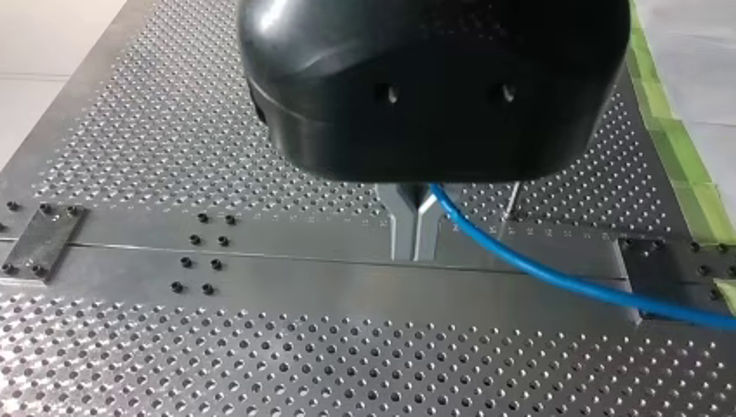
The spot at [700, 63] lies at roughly 80.2cm from the camera.
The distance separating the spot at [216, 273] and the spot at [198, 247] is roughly 4.0cm.
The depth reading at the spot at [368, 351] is 47.8cm.
